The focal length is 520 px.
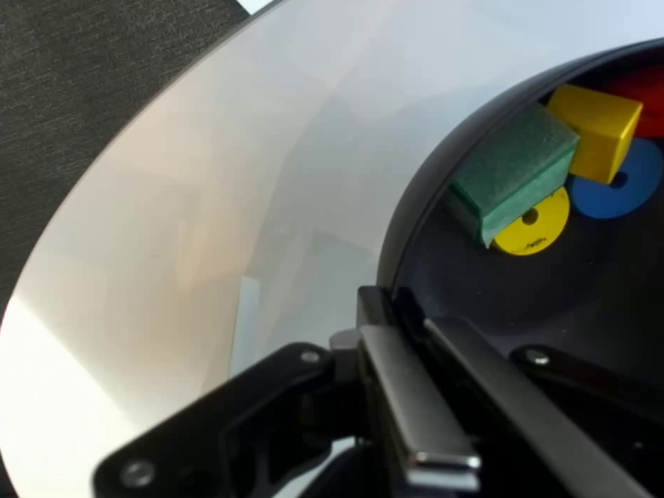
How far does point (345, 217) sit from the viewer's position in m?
0.285

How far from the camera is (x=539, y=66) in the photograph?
0.788 ft

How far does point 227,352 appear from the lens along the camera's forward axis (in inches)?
13.74

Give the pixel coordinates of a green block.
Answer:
(510,166)

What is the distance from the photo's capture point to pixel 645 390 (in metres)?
0.114

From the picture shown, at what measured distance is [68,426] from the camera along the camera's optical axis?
0.394 meters

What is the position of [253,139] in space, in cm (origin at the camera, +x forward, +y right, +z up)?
(25.7, -3.9, 5.5)

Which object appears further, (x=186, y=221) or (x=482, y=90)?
(x=186, y=221)

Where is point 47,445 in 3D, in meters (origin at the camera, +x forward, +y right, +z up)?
(0.409, -0.233, -0.161)

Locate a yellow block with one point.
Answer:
(598, 127)

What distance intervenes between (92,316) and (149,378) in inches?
2.58

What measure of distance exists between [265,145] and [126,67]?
84.0 centimetres

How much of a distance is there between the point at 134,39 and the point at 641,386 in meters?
1.012

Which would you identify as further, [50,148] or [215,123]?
[50,148]

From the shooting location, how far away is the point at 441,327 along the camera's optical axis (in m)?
0.134

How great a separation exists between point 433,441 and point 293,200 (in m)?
0.203

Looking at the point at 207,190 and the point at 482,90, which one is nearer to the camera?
the point at 482,90

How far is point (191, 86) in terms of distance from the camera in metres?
0.241

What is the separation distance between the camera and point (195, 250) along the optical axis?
29.7cm
